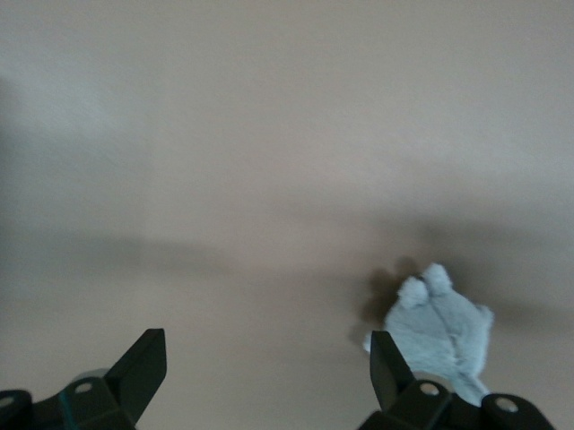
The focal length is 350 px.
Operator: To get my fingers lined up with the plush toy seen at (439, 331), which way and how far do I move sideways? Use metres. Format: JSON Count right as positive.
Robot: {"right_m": 0.135}
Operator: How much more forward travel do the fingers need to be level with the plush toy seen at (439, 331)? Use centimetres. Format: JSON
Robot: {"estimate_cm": 12.0}
